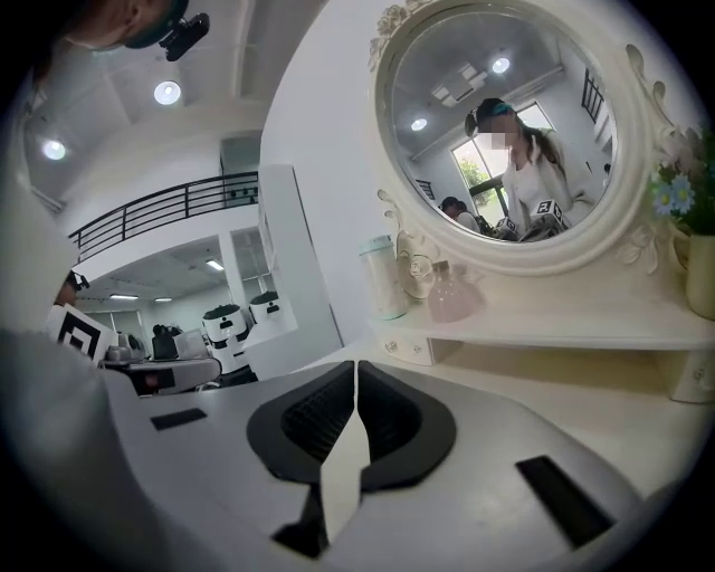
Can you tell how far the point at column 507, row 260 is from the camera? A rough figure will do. Approximately 9 in.
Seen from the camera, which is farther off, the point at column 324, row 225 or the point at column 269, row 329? The point at column 269, row 329.
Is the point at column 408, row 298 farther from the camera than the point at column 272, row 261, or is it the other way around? The point at column 272, row 261.
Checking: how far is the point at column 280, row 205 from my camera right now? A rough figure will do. Approximately 40 in.
